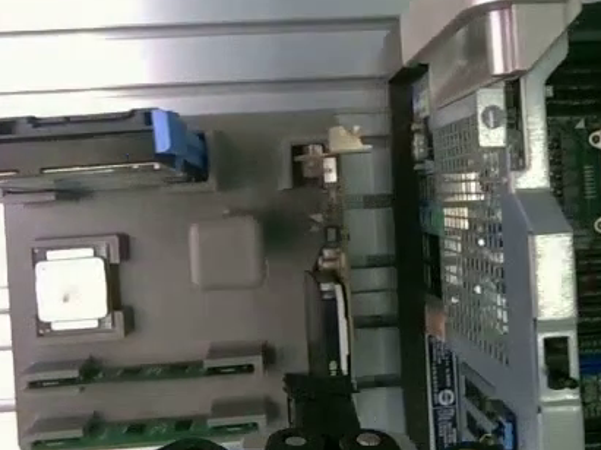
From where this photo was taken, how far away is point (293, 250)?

about 37.4 centimetres

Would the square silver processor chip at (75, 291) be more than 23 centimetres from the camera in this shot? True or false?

true

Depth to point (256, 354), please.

about 36.0 centimetres

